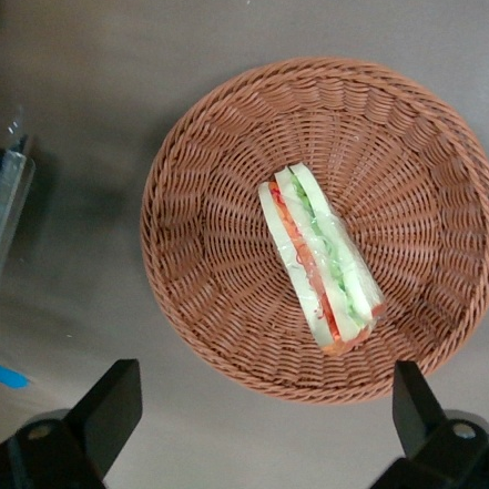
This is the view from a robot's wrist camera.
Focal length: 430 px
Turned upside down by a half turn, would the image show the sandwich in its left half? Answer in JSON.

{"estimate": "yes"}

Assuming grippers parked at each side edge of the image and the closer one picks things up, will the right gripper pick up the sandwich? Answer in JSON.

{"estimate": "yes"}

If a marble started at the basket at x=410, y=201 and rolled straight toward the left edge of the photo, would it cross the photo's centre line? Answer in JSON.

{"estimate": "yes"}

